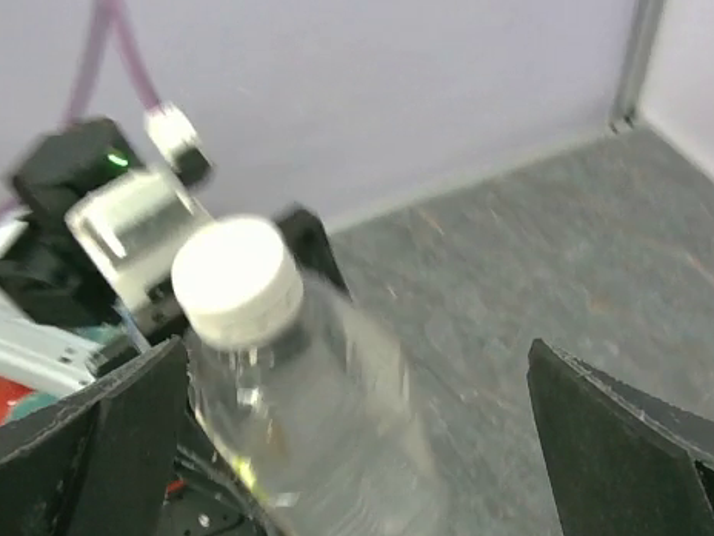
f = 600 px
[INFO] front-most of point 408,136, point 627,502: point 627,502
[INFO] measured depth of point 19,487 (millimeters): 77
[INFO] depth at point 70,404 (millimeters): 104
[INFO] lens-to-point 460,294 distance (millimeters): 755
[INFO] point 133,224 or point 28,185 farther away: point 28,185
